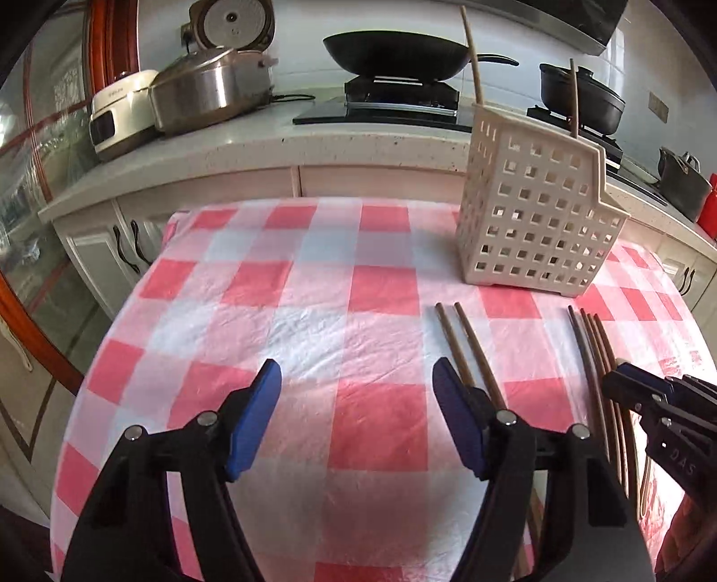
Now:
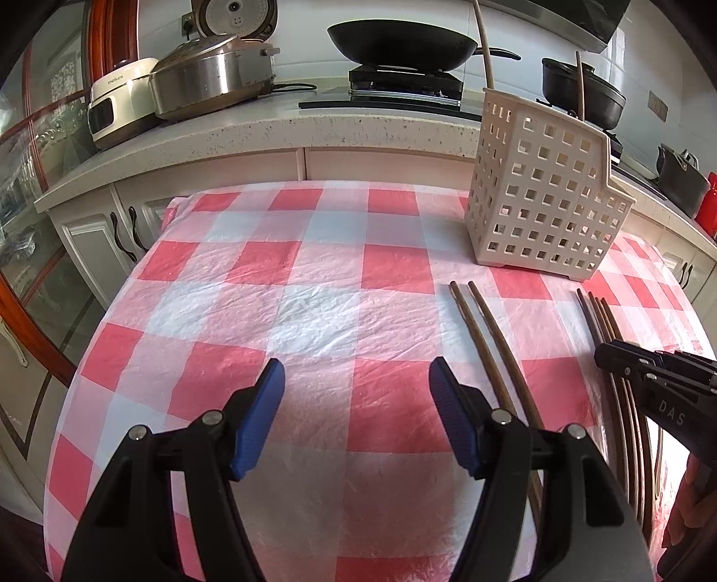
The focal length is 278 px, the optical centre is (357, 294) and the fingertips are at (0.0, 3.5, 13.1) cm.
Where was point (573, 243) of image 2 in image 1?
[564, 260]
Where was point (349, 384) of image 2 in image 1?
[332, 405]
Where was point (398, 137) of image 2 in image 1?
[389, 153]
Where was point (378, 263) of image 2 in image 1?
[366, 284]
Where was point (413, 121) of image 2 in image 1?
[404, 137]
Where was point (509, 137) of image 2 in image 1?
[494, 157]
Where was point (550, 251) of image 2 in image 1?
[540, 269]
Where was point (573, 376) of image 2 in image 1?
[558, 397]
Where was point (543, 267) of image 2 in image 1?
[533, 285]
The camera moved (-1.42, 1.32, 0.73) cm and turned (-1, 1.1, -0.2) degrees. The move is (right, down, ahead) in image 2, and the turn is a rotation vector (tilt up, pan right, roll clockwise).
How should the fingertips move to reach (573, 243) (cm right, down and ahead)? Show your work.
In image 1: (564, 260)
Lens distortion: too large to triangulate
Depth by eye: about 18.9 cm
Right of the camera: about 19.4 cm
Down from the camera: about -4.6 cm
From the fingertips = (right, down, depth) - fingertips = (19.4, -4.6, 18.9) - (0.0, 3.5, 13.1) = (19.4, -8.1, 5.8) cm
Is that point where the fingertips would close? no
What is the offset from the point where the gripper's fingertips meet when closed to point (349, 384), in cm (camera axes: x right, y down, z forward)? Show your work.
In image 1: (332, 405)
Lens distortion: small
Without the rotation = (332, 405) rotated by (1, -1.1, 0.2) degrees = (326, 400)
Disparity in x = 326 - 349 = -23 px
Pixels from centre = 326 - 357 = -31 px
Depth = (focal length * move right - pixels from centre * move ahead) / disparity = (278 * (-1.42) - (-31) * 0.73) / (-23) = (-394.76 - (-22.63)) / (-23) = -372.13 / (-23) = 16.2 cm
Right of the camera: about -0.5 cm
Down from the camera: about 5.4 cm
From the fingertips = (right, down, depth) - fingertips = (-0.5, 5.4, 16.2) - (0.0, 3.5, 13.1) = (-0.5, 1.9, 3.1) cm
Is that point where the fingertips would close? no
